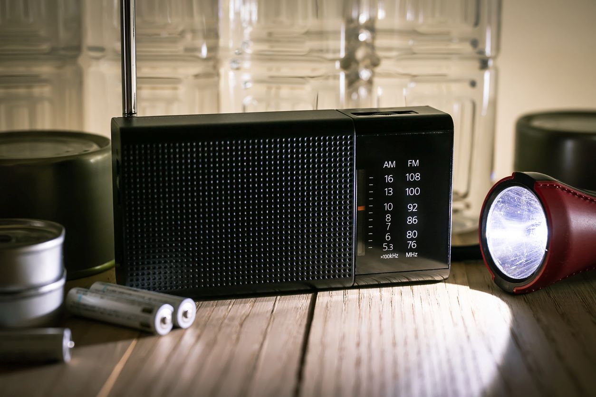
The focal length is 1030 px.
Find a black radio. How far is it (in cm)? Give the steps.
Position in the image: (281, 199)
Edge pixels: (114, 206), (450, 192)
Apparent size = sqrt((450 - 114)^2 + (206 - 192)^2) = 336 px
Physical size ≈ 12.7 cm
Depth = focal length * physical size / apparent size = 1030 * 12.7 / 336 = 38.9 cm
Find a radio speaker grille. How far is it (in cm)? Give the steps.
Position in the image: (237, 212)
Edge pixels: (123, 219), (354, 204)
Apparent size = sqrt((354 - 123)^2 + (219 - 204)^2) = 231 px
Physical size ≈ 8.7 cm
Depth = focal length * physical size / apparent size = 1030 * 8.7 / 231 = 38.8 cm
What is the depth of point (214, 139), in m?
0.38
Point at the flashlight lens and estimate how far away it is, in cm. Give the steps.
Position in the image: (516, 232)
Edge pixels: (514, 186), (519, 279)
Apparent size = sqrt((519 - 514)^2 + (279 - 186)^2) = 93 px
Physical size ≈ 3.6 cm
Depth = focal length * physical size / apparent size = 1030 * 3.6 / 93 = 39.9 cm
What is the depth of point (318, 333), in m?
0.37
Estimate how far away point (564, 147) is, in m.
0.47
